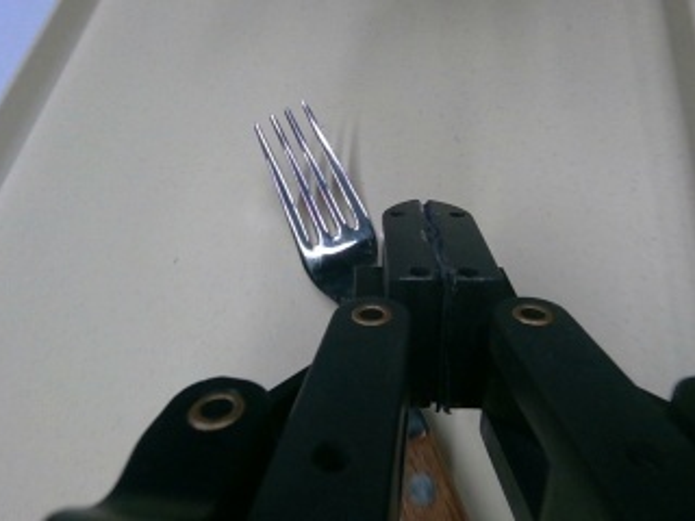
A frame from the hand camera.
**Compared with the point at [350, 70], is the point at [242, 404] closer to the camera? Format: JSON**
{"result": true}

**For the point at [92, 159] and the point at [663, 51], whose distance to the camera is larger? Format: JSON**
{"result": "point at [92, 159]"}

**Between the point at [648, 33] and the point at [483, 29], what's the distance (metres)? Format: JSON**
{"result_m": 0.054}

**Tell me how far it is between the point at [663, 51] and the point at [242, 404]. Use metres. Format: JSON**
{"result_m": 0.160}

